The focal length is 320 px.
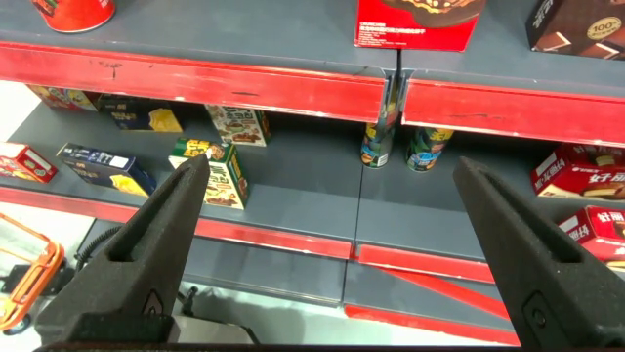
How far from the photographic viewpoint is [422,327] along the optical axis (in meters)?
1.004

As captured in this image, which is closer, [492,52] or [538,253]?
[538,253]

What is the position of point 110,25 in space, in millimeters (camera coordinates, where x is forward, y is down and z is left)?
(324, -151, 202)

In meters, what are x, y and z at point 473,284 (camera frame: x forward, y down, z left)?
(0.981, 0.335, -0.499)

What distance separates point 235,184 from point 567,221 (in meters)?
0.652

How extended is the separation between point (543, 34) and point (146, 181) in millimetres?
690

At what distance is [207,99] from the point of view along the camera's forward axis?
314 mm

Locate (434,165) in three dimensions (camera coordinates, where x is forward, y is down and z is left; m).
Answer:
(0.729, -0.021, -0.281)

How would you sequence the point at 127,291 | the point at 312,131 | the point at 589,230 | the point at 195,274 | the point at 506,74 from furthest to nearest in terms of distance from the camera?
the point at 195,274
the point at 312,131
the point at 589,230
the point at 506,74
the point at 127,291

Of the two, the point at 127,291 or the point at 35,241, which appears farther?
the point at 35,241

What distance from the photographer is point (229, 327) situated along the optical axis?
947mm

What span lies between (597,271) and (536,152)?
2.671ft

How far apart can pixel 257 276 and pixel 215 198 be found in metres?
0.470

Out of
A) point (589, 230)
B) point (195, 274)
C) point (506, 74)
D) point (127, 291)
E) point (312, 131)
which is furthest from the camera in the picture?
point (195, 274)

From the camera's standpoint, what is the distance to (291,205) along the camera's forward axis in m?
0.682

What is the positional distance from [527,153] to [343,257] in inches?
19.51

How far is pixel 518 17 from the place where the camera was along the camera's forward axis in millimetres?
315

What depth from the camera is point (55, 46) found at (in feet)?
1.024

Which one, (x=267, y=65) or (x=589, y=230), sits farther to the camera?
(x=589, y=230)

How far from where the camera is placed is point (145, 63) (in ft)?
0.995

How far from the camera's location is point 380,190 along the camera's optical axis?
2.294 feet

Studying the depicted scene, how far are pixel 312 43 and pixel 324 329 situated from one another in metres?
1.024

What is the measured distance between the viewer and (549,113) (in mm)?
277
